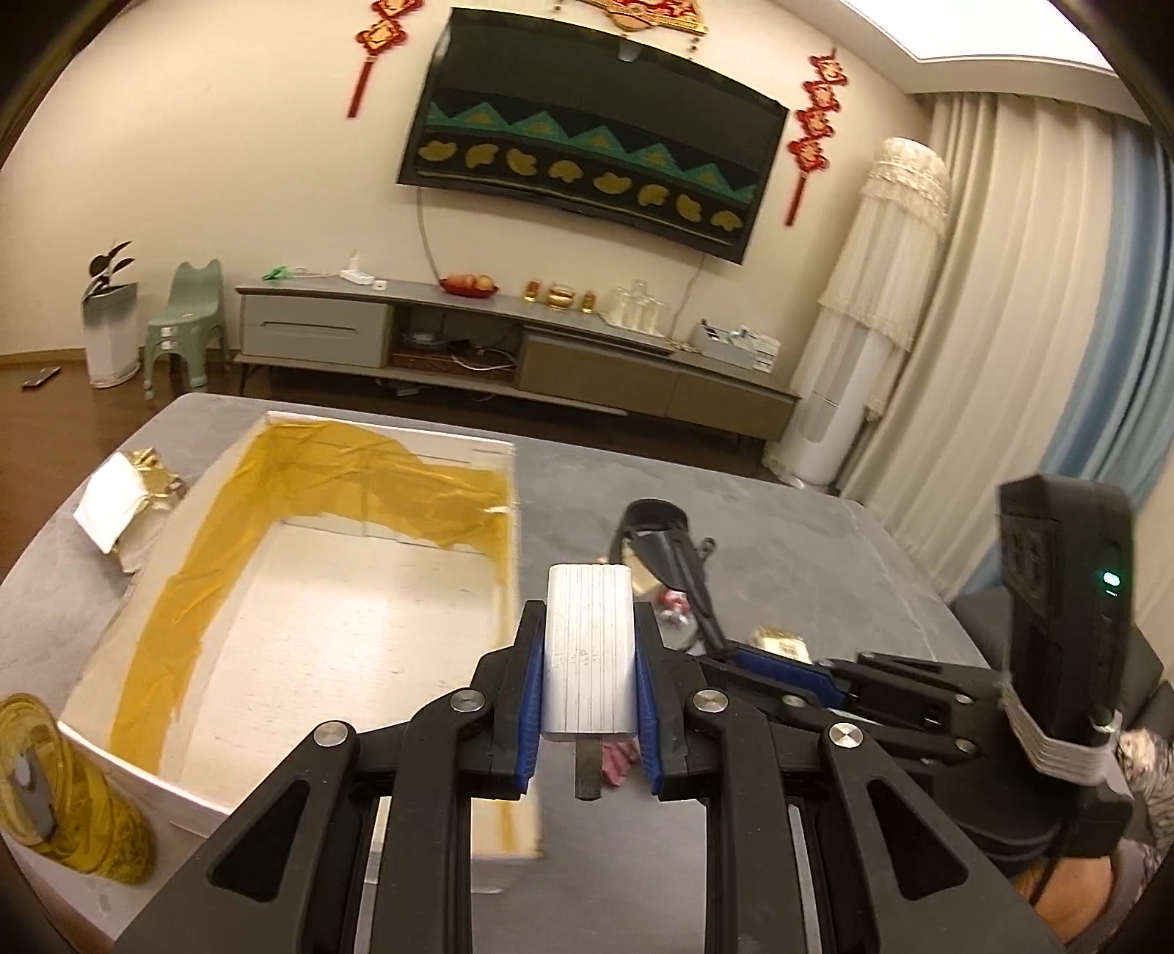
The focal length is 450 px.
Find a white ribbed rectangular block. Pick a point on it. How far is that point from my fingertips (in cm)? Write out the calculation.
Where the fingertips would meet: pixel (585, 615), depth: about 13.1 cm
White ribbed rectangular block: pixel (589, 646), depth: about 9.6 cm
Ahead = object depth - fingertip depth = 9.6 - 13.1 = -3.5 cm
Right of the fingertips: about 0.1 cm
Down from the fingertips: about -0.2 cm
Distance = sqrt(ahead^2 + right^2 + down^2) = sqrt((-3.5)^2 + 0.1^2 + (-0.2)^2) = 3.5 cm
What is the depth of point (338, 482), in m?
0.352
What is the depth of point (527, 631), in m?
0.100
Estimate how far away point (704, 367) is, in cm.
164.1
